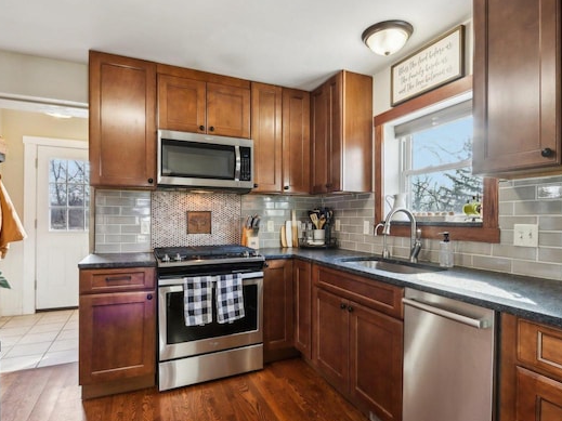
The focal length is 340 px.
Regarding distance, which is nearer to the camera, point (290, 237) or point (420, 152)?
point (420, 152)

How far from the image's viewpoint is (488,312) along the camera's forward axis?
1.21 meters

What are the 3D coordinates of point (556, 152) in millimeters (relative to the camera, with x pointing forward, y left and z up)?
(1253, -1046, 222)

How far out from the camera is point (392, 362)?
1695mm

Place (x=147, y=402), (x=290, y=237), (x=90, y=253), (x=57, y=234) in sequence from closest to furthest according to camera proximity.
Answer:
(x=147, y=402)
(x=90, y=253)
(x=290, y=237)
(x=57, y=234)

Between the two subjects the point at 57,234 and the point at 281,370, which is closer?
the point at 281,370

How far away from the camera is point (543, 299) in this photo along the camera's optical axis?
121 cm

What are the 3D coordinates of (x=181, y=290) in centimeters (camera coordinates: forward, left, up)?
(239, 68, -55)

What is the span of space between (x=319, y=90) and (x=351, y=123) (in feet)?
1.79

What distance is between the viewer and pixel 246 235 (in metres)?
3.11

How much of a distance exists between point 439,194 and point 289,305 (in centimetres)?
144

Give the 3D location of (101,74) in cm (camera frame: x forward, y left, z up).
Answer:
(256, 128, 97)

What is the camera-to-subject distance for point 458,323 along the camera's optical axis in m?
1.33

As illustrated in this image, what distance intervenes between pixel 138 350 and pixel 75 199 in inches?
111

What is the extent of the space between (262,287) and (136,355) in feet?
3.17

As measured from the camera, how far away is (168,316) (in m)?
2.38

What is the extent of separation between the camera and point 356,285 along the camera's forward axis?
1.99 metres

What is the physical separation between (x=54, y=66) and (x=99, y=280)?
5.46 ft

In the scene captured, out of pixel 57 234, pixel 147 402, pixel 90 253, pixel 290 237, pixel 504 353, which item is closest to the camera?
pixel 504 353

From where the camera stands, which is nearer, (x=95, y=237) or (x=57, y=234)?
(x=95, y=237)

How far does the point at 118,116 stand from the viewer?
2.61 metres

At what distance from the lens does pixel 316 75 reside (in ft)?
9.37

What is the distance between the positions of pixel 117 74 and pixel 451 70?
229 cm
